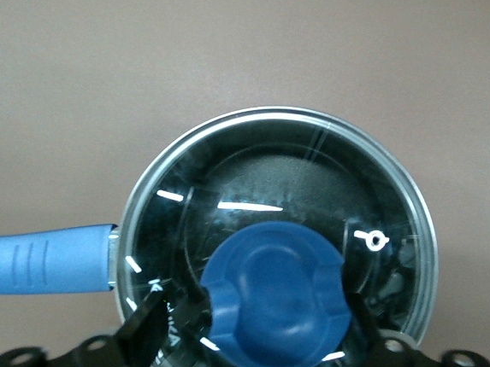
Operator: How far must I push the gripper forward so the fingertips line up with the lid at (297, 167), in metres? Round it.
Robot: 0.07 metres.
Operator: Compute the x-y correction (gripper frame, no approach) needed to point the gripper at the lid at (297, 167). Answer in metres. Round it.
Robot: You'd move 0.02 metres to the right and 0.06 metres up.
